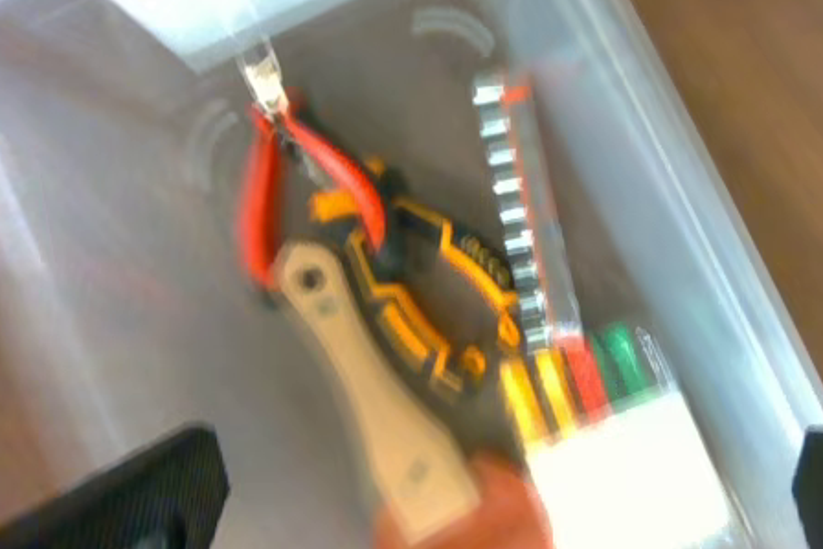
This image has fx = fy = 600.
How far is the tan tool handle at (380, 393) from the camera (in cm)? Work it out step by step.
True size: about 12.6 cm
Edges: (306, 245), (447, 526)
Size in the image = sqrt((447 - 306)^2 + (526 - 245)^2) = 314 px
Distance = focal length * true size / size in the image = 600 * 12.6 / 314 = 24.1 cm
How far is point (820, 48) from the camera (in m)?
0.28
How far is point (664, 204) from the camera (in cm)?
27.2
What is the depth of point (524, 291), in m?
0.23
